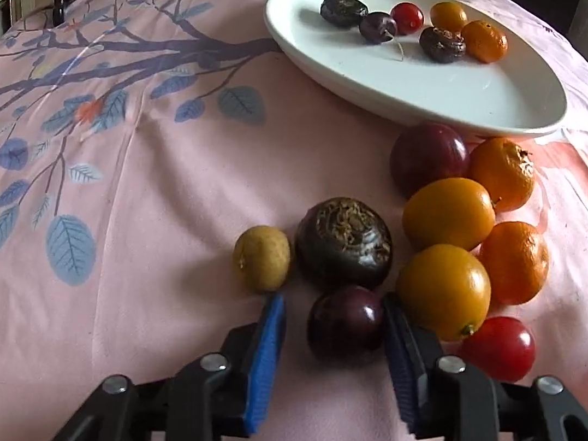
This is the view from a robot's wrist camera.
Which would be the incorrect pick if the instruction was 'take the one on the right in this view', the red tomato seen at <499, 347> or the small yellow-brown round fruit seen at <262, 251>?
the small yellow-brown round fruit
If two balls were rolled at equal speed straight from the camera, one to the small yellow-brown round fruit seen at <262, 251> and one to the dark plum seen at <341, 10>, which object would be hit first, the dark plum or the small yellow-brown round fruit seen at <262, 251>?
the small yellow-brown round fruit
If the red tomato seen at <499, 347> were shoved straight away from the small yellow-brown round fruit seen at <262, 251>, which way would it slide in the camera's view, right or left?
right
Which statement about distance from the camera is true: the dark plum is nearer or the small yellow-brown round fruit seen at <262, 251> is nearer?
the small yellow-brown round fruit is nearer
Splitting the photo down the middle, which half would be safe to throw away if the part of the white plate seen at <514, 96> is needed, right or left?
left
